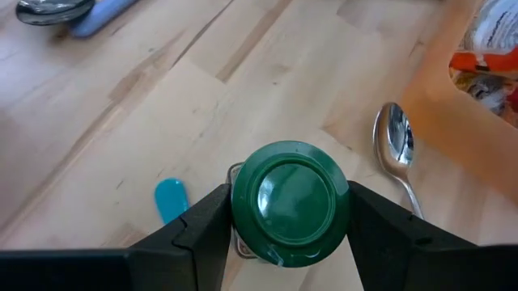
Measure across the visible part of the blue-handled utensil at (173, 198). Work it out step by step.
Actual size ≈ 2.2 cm
Edge pixels: (156, 205), (187, 193)
Size in pixels = √((187 − 156)² + (205 − 193)²) = 33 px
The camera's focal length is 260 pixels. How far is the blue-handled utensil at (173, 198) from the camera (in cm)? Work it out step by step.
Distance = focal length × actual size / size in pixels = 260 × 2.2 / 33 = 17.3 cm
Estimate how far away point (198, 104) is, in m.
0.21
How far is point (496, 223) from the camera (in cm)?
23.4
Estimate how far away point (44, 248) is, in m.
0.17
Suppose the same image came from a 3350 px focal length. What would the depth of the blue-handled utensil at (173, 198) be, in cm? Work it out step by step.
Distance = focal length × actual size / size in pixels = 3350 × 2.2 / 33 = 223.3 cm
